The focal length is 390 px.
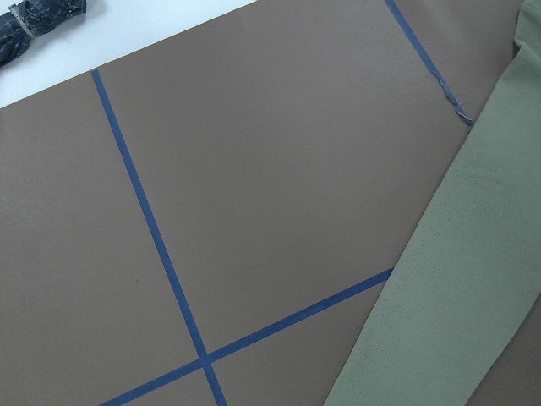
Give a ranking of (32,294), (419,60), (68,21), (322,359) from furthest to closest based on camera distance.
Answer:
(68,21), (419,60), (32,294), (322,359)

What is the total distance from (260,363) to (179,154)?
26.5 centimetres

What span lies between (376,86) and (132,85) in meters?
0.317

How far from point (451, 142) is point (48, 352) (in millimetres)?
533

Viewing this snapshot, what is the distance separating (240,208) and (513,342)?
0.337 meters

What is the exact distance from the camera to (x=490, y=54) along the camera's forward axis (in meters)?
0.507

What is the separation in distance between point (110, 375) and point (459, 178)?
1.511 feet

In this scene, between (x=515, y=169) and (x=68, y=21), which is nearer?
(x=515, y=169)

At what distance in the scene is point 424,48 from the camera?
512 mm

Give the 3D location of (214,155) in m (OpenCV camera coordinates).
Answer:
(-0.071, -0.062, 0.490)

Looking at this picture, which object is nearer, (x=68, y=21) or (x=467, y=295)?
(x=467, y=295)

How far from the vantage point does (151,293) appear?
453 mm

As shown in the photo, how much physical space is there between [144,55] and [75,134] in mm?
138

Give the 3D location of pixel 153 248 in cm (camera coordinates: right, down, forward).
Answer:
(-13.9, 5.1, 46.6)

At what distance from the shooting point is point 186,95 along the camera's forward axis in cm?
51.0

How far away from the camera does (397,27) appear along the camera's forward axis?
20.51 inches

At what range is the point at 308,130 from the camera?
19.39 inches

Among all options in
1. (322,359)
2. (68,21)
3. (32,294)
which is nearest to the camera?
(322,359)

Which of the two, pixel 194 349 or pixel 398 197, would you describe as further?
pixel 398 197

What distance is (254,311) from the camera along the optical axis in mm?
445

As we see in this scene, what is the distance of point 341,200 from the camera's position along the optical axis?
1.544 feet

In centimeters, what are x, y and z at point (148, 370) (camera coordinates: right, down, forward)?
(-13.6, 18.2, 43.5)

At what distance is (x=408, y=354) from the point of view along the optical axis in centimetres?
42.7
